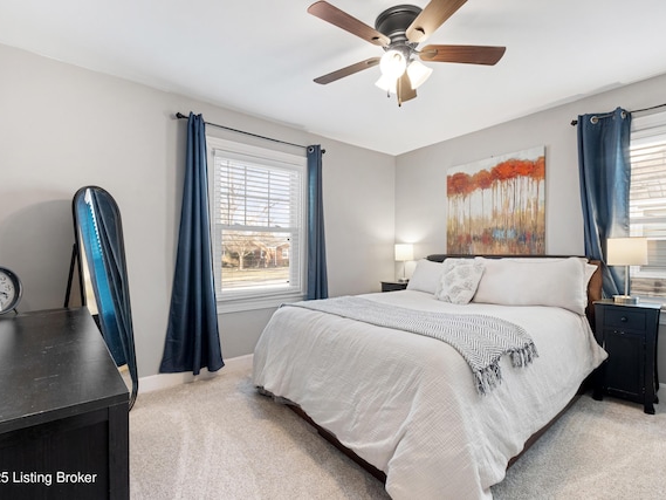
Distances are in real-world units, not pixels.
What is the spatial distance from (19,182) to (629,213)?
4629 mm

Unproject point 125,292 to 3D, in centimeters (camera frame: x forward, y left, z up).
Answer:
(256, 158, -32)

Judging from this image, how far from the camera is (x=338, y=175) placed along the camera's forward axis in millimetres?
4113

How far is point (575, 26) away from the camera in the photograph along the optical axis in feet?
6.54

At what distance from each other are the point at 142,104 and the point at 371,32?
6.89 ft

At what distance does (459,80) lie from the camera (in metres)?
2.65

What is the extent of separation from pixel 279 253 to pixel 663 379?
11.6 feet

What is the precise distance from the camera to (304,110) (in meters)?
3.27

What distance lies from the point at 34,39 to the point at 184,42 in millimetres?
978

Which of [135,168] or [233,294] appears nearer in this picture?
[135,168]

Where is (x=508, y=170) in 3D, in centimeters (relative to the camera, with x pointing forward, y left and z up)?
(343, -186, 84)

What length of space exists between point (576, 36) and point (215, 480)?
338cm

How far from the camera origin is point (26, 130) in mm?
2339

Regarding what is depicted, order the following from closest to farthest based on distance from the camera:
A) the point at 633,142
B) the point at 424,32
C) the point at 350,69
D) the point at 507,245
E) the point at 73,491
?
1. the point at 73,491
2. the point at 424,32
3. the point at 350,69
4. the point at 633,142
5. the point at 507,245

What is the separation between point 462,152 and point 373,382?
10.4ft

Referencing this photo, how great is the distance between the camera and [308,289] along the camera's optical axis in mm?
3721

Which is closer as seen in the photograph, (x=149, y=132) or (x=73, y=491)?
(x=73, y=491)

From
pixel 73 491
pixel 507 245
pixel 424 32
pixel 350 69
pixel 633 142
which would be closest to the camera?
pixel 73 491

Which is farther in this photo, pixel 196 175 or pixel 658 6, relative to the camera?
pixel 196 175

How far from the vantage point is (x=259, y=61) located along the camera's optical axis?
2438mm

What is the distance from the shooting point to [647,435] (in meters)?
2.03

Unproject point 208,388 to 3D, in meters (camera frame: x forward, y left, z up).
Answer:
(2.83, 1.05, -1.18)

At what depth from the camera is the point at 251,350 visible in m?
3.42
